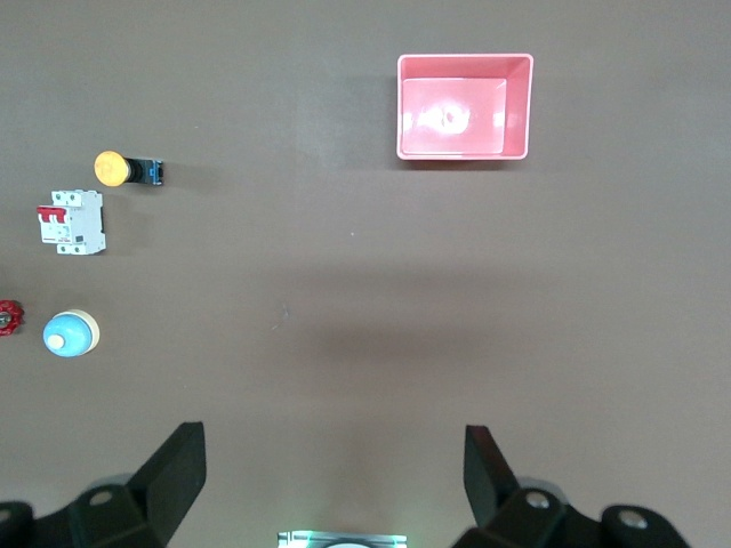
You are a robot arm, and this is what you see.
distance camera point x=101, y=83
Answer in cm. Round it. 55 centimeters
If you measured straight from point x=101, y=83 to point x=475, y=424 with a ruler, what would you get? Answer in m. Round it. 0.67 meters
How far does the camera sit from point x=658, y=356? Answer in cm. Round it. 60 centimeters
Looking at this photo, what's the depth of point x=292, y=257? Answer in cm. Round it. 59 centimeters
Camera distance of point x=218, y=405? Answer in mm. 635 millimeters
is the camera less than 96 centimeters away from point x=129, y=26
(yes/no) yes
